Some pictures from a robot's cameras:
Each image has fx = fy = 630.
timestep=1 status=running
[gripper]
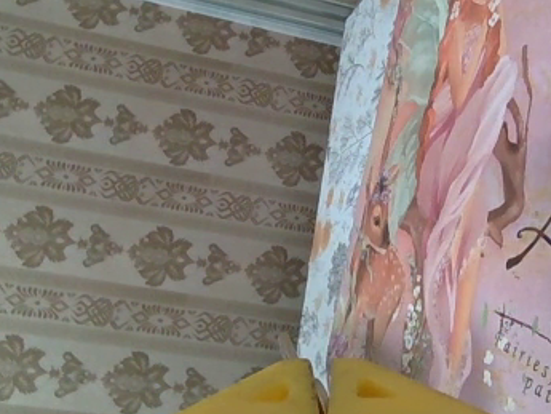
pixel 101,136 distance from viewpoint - 73.3 cm
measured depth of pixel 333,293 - 56.7 cm
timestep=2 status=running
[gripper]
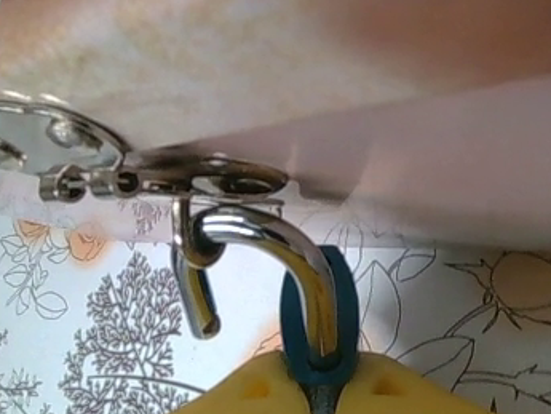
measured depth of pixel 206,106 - 5.5 cm
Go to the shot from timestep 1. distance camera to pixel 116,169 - 73.4 cm
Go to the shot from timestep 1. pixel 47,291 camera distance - 71.3 cm
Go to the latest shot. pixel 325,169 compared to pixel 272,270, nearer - Pixel 325,169
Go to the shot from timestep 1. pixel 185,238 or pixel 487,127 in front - Pixel 487,127
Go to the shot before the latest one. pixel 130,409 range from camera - 72.0 cm
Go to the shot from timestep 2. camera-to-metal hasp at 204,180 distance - 7.1 cm
